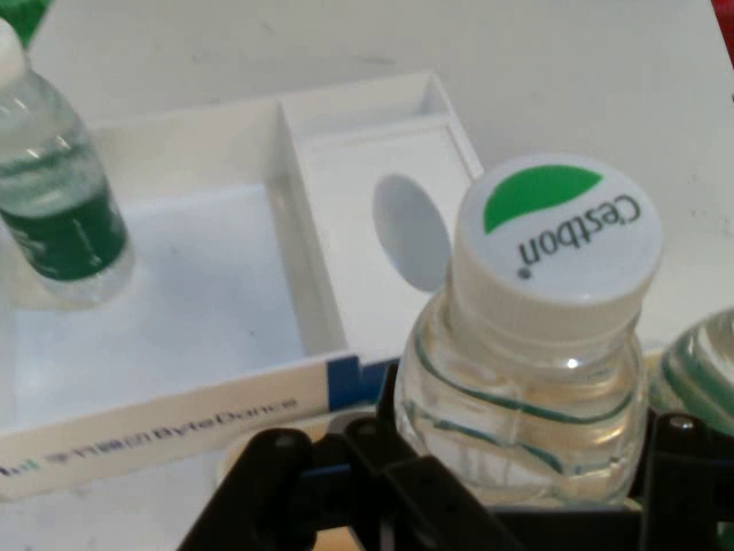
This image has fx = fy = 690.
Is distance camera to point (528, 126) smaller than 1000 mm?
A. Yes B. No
A. Yes
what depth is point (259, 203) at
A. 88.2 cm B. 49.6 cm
B. 49.6 cm
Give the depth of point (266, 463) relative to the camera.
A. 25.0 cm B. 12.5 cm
B. 12.5 cm
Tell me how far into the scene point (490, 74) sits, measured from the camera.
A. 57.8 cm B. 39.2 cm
A. 57.8 cm
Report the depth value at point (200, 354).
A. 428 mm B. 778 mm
A. 428 mm
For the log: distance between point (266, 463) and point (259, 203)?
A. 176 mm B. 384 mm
B. 384 mm
